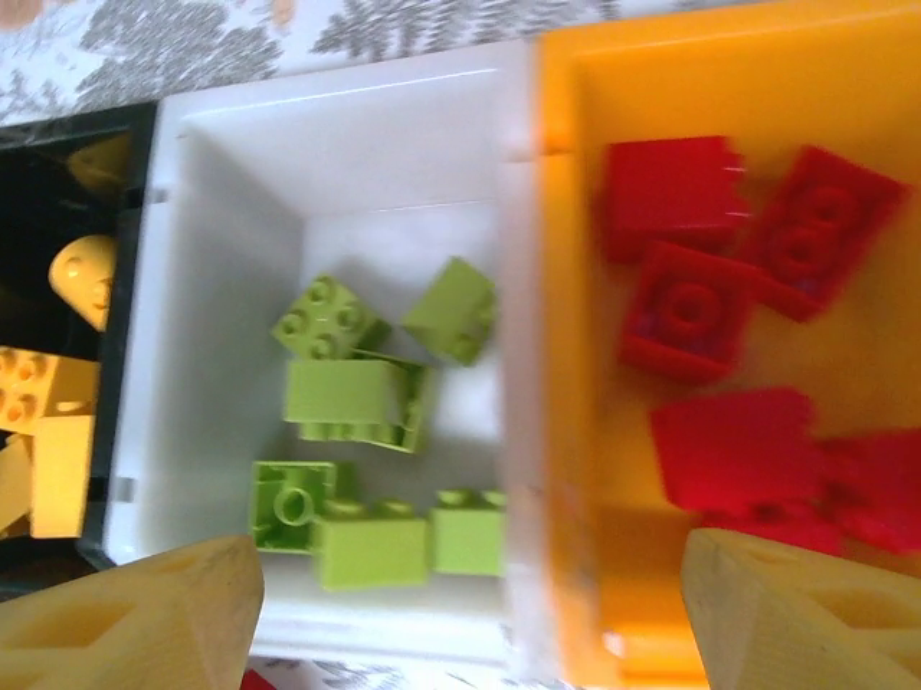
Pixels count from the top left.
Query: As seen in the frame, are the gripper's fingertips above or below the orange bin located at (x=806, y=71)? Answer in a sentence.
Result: The gripper's fingertips appear below the orange bin located at (x=806, y=71) in the frame.
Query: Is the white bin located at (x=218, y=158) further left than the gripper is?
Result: Yep.
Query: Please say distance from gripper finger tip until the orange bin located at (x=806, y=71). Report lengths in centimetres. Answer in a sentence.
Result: The distance separating the orange bin located at (x=806, y=71) from the fingertips is 15.2 cm.
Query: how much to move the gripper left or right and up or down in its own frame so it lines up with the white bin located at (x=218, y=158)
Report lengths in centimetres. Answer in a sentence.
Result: The alignment correction needed for the white bin located at (x=218, y=158) in the gripper frame is 8.4 cm to the left and 4.9 cm up.
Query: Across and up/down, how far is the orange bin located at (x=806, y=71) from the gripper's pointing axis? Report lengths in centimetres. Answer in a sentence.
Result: The alignment correction needed for the orange bin located at (x=806, y=71) in gripper coordinates is 9.1 cm to the right and 7.5 cm up.
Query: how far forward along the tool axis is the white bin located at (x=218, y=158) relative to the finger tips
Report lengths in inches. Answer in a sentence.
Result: In the gripper's forward direction, the gap from the tips to the white bin located at (x=218, y=158) measures 5.1 in.
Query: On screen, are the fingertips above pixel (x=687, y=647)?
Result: Yep.
